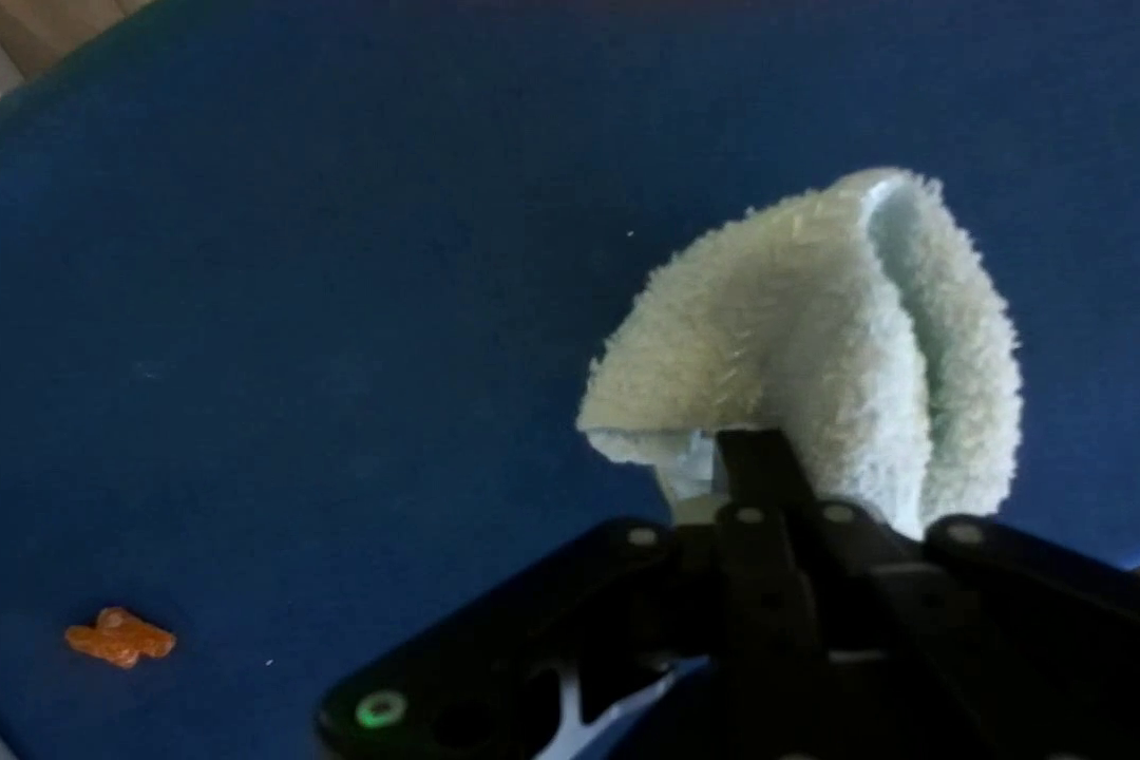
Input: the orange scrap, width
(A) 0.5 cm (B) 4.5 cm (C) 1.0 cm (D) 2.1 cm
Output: D
